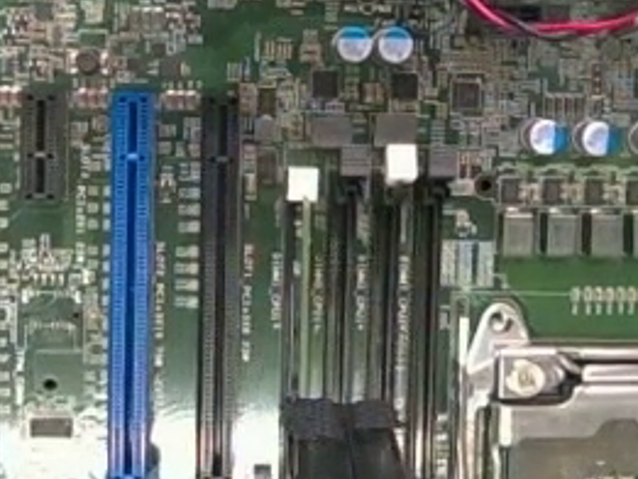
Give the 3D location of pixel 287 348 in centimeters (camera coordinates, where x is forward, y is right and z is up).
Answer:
(23.6, -0.8, -2.6)

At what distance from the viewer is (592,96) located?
9.17 inches

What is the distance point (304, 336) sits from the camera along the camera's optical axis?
23.6 centimetres

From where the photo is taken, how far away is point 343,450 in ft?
0.452

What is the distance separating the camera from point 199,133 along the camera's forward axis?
0.227 metres

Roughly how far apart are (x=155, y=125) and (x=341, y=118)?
1.72 inches

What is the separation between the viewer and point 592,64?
0.232 metres

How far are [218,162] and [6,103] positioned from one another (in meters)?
0.053

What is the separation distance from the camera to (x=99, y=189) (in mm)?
229

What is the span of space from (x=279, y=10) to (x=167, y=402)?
98 mm

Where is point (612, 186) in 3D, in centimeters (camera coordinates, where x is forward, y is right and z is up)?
(23.6, 7.2, 1.3)

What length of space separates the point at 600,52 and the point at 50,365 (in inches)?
6.02

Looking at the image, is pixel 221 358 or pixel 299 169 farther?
pixel 221 358

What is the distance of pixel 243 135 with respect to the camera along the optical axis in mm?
229

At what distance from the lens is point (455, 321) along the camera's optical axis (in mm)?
238

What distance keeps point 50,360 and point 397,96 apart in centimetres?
10.5

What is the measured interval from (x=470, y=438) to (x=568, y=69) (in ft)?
0.304

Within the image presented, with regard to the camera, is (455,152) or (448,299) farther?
(448,299)

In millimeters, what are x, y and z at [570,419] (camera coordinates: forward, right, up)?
(237, 60, -42)

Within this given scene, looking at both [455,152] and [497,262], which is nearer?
[455,152]

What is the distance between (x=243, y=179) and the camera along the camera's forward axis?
0.754ft
